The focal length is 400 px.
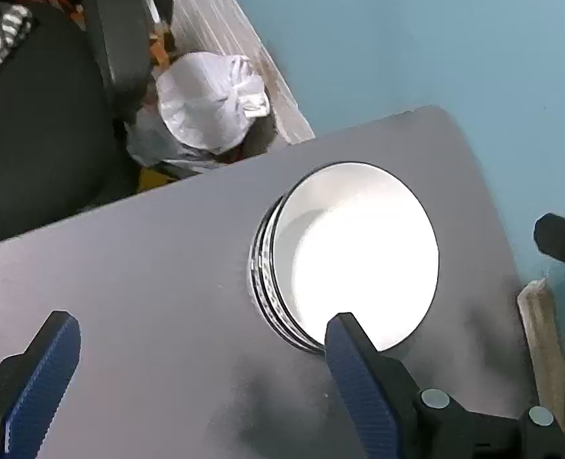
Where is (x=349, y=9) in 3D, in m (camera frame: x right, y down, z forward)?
(0.100, -0.285, 0.472)

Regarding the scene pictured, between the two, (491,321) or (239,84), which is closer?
(491,321)

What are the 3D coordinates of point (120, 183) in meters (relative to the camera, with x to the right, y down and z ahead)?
(-0.340, -0.097, 0.797)

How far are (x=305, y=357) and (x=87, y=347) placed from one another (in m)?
0.16

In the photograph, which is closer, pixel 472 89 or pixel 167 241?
pixel 167 241

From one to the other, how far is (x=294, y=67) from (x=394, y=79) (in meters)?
0.23

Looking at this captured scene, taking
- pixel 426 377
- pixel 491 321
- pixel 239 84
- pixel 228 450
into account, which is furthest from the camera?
pixel 239 84

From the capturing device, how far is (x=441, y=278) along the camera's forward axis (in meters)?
0.36

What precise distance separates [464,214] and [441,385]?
16.8cm

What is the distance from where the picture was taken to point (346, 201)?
10.86 inches

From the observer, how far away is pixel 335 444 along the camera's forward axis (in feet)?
0.95

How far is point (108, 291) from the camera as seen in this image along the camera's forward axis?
0.26 m

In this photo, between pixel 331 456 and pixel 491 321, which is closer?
pixel 331 456

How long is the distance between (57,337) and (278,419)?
9.15 inches

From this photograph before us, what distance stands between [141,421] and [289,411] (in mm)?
109

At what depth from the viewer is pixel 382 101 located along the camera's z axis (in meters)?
0.50

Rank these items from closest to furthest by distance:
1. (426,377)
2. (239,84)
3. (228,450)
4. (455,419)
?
(455,419)
(228,450)
(426,377)
(239,84)

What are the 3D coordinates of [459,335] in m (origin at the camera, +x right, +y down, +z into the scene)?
(0.174, 0.101, 0.354)

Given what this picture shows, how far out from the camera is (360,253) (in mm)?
290

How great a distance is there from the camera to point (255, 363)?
0.28m

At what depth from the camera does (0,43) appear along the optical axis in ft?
1.43

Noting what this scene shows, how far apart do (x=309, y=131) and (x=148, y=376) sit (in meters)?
0.52

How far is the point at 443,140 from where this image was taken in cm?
39.7
